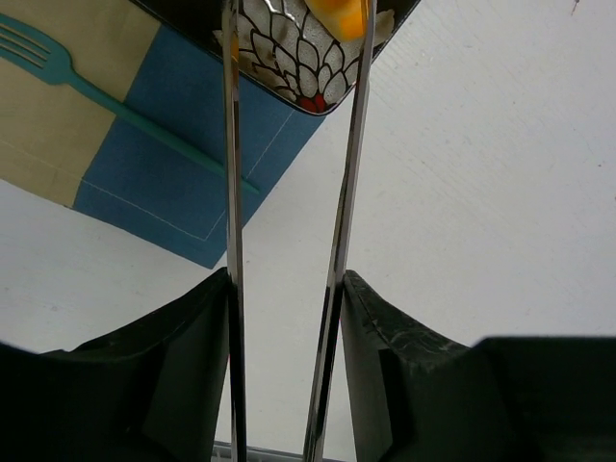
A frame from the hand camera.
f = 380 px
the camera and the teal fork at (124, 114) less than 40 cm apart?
Yes.

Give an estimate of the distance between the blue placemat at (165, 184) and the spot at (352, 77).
14.0 cm.

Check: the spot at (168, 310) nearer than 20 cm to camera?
Yes.

